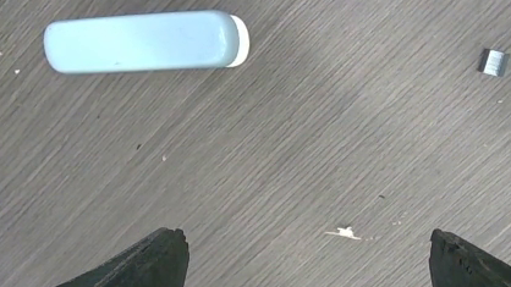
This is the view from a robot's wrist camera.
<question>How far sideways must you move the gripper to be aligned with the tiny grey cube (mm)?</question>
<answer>Right by 112 mm</answer>
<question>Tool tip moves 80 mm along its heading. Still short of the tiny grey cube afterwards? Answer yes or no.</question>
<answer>Yes</answer>
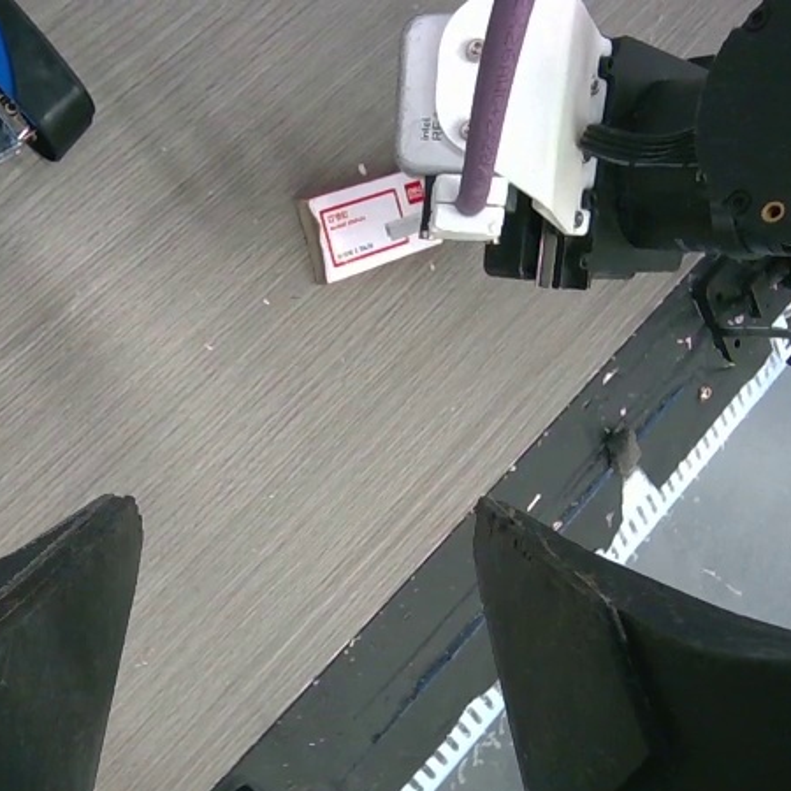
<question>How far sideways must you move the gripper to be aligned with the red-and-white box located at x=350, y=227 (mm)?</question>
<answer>Right by 19 mm</answer>
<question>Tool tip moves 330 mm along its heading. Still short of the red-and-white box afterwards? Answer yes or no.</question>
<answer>No</answer>
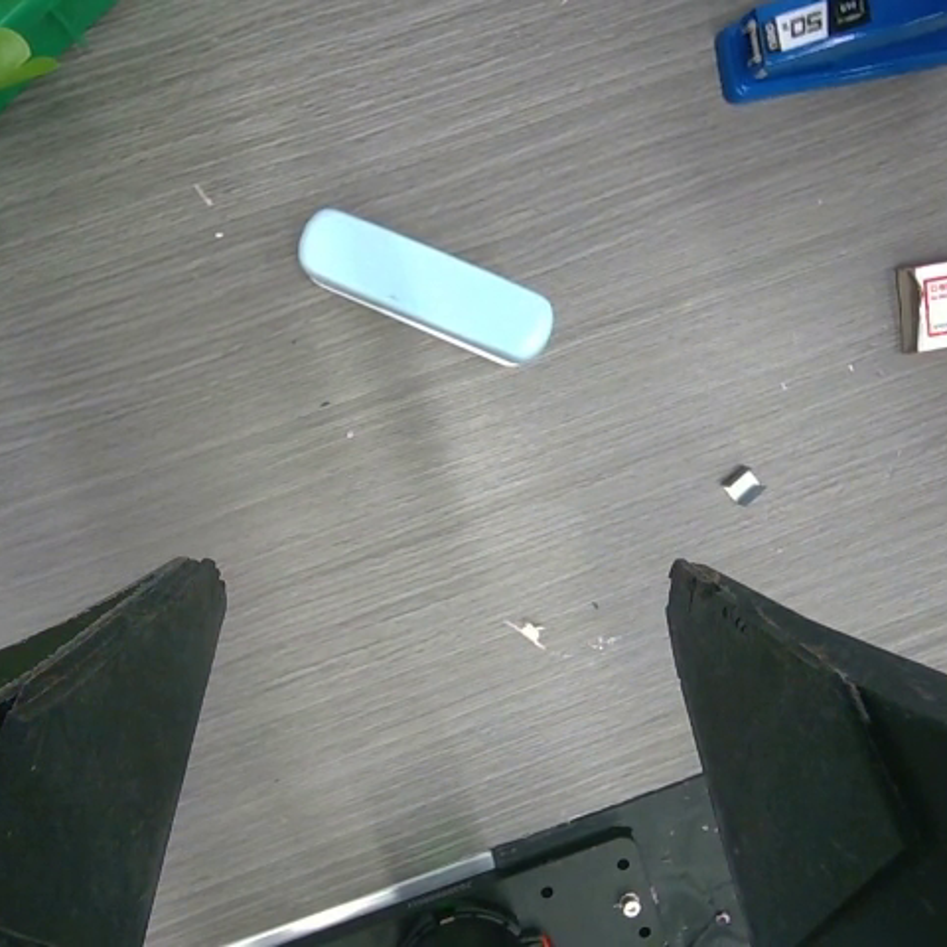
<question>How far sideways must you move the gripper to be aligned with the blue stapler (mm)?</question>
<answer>Right by 140 mm</answer>
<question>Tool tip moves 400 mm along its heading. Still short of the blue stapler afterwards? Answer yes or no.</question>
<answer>No</answer>
